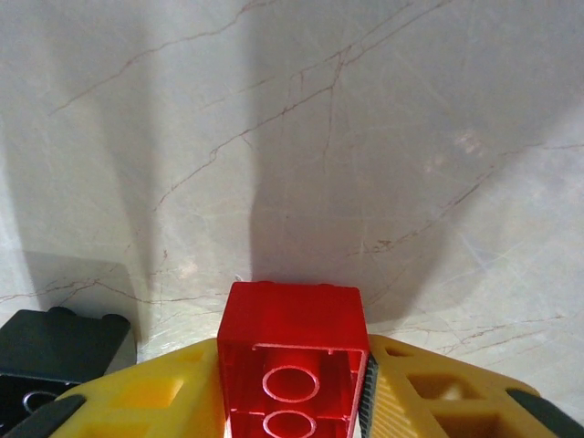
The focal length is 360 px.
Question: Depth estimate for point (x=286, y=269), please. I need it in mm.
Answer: 93 mm.

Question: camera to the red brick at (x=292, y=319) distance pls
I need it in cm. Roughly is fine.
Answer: 8 cm.

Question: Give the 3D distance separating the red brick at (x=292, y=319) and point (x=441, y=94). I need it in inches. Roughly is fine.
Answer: 2 in.

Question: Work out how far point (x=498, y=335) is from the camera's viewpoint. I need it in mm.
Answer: 101 mm.

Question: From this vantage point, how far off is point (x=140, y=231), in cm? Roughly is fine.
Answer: 9 cm.

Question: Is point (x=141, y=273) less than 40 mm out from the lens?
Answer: Nope.

